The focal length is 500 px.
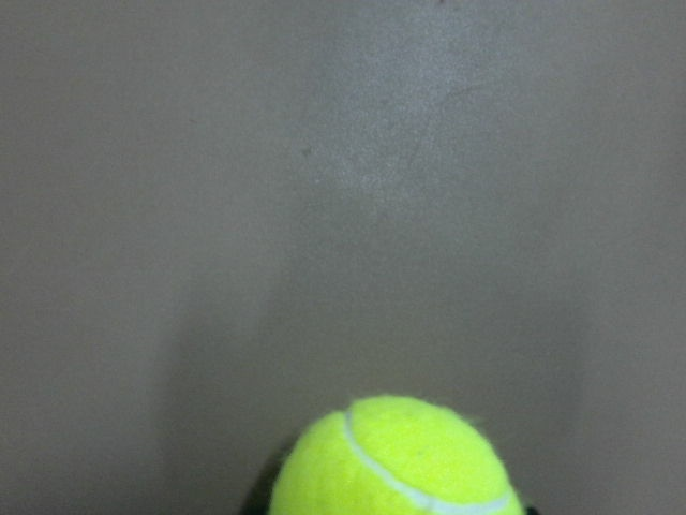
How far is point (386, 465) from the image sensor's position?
11.8cm

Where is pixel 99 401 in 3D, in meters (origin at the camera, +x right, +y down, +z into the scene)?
(-0.080, 0.048, 0.162)

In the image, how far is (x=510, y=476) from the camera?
6.96 inches

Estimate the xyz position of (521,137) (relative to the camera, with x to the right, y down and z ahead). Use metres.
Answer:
(0.068, -0.045, 0.190)

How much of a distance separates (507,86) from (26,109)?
17.4 centimetres

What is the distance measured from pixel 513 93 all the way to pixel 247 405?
0.499ft

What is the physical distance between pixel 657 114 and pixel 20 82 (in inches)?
9.41

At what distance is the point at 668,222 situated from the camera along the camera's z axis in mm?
195

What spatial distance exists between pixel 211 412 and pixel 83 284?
0.060 meters

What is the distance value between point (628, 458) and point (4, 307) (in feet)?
0.739

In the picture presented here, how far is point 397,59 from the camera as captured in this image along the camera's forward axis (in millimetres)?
187

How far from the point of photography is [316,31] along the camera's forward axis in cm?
18.4

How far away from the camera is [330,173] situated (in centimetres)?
17.9

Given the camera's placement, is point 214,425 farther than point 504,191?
No

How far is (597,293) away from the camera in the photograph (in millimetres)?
188

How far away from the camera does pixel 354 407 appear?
14.0 centimetres

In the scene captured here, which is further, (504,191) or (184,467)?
(504,191)

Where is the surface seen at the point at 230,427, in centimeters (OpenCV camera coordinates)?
(-3.8, 5.8, 16.7)

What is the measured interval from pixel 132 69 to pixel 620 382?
211 millimetres

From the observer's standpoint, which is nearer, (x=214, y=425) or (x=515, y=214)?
(x=214, y=425)

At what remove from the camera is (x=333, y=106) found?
182 millimetres
